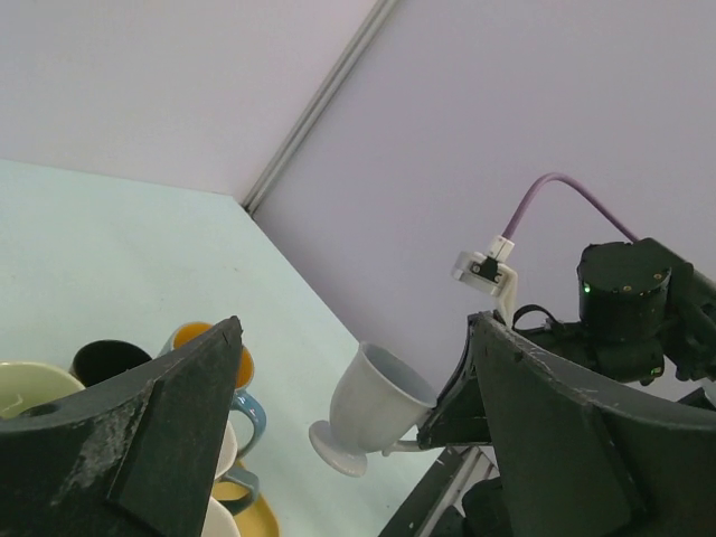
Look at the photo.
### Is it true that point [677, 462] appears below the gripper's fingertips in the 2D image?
yes

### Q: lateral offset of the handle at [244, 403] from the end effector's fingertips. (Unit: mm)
left by 109 millimeters

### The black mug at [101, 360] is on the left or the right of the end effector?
left

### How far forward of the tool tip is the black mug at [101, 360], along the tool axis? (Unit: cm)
around 9.9 centimeters

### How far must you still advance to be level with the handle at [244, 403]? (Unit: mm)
around 85 millimeters

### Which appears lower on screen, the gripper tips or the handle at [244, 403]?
the handle at [244, 403]

